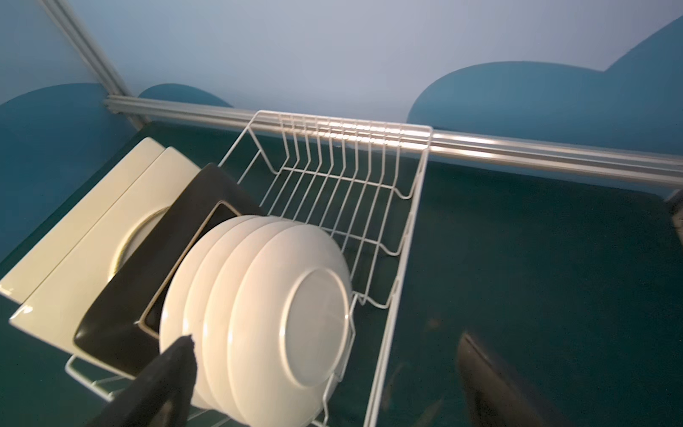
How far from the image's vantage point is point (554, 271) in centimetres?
43.1

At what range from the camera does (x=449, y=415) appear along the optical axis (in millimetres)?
355

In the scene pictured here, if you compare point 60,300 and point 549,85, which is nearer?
point 60,300

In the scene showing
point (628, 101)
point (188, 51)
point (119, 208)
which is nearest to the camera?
point (119, 208)

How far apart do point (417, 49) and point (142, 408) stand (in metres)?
0.49

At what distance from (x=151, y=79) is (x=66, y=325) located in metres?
0.65

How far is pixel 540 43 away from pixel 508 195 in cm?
22.0

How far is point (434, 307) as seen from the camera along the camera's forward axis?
1.378 ft

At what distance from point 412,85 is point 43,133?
2.749ft

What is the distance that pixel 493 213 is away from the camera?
1.607 feet

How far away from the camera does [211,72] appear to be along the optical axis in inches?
23.43

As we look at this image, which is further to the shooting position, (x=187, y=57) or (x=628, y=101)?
(x=187, y=57)

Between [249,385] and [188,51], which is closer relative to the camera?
[249,385]

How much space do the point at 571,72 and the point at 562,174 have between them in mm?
173

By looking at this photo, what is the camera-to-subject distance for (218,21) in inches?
19.47

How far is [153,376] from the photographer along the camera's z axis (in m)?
0.07

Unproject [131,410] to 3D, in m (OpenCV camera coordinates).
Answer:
(-0.049, 0.042, 0.067)

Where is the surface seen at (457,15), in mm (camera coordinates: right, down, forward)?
(160, -258, 385)

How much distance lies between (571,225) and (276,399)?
47.2 cm

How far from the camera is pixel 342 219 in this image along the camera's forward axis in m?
0.51

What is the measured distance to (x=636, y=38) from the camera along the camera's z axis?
1.158 feet

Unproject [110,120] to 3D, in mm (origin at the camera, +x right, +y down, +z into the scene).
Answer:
(-654, -247, 740)

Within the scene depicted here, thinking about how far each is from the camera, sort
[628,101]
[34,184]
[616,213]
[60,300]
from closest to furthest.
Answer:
[60,300] < [628,101] < [616,213] < [34,184]
